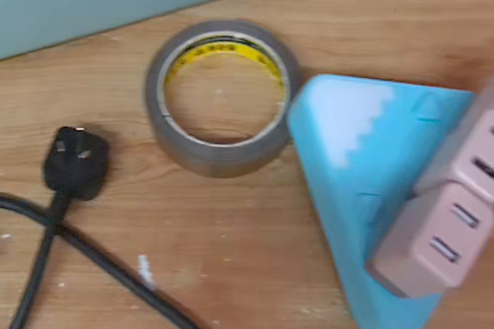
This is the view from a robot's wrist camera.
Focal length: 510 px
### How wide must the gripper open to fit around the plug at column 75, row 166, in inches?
Approximately 1.4 in.

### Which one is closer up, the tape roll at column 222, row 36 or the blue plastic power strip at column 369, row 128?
I'd say the blue plastic power strip.

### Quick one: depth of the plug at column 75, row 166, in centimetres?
Its depth is about 30.0 cm.

